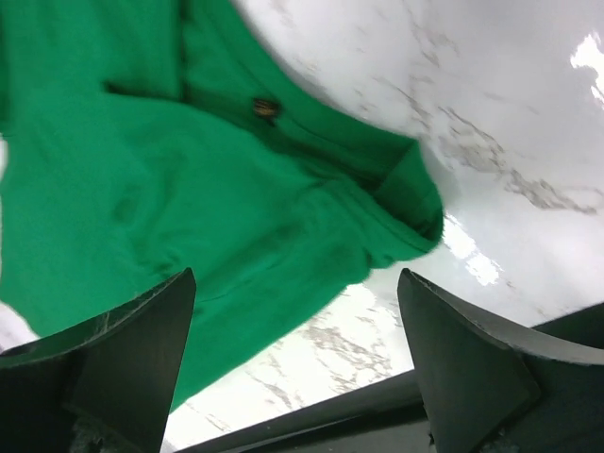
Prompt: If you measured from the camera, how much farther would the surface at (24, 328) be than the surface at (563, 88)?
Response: ~475 mm

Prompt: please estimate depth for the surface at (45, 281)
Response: ~466 mm

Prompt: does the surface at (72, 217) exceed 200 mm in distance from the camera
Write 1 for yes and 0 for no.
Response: 1

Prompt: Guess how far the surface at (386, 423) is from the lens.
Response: ~274 mm

